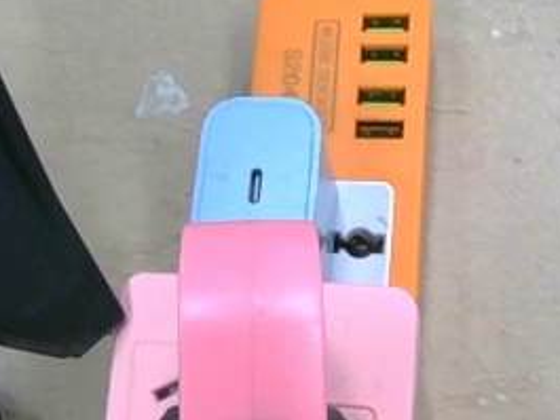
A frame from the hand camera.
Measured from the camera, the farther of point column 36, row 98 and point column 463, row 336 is point column 36, row 98.
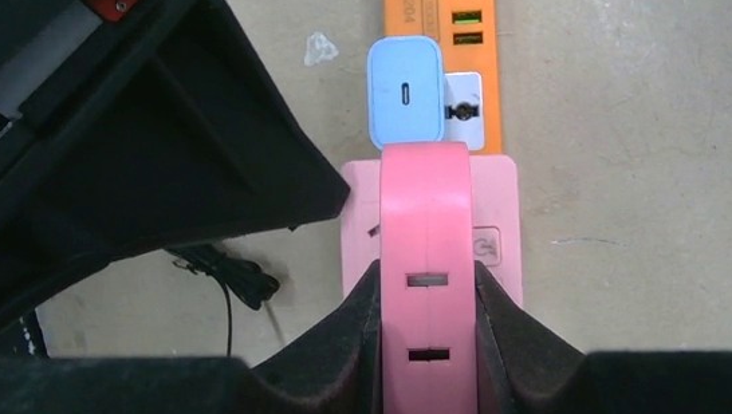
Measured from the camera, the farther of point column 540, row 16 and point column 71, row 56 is point column 540, row 16.
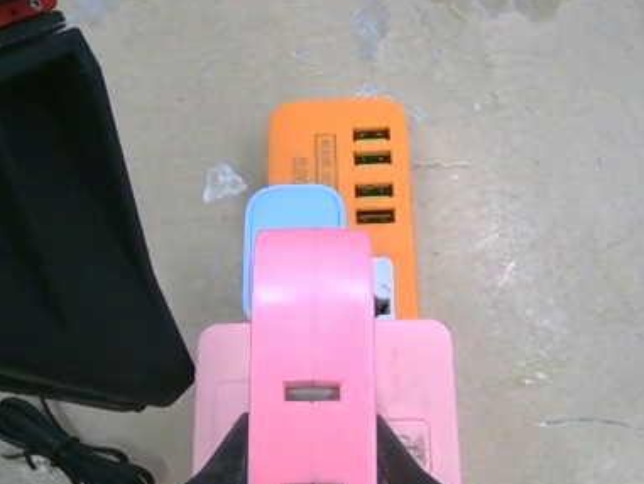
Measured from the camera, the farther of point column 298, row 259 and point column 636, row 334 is point column 636, row 334.
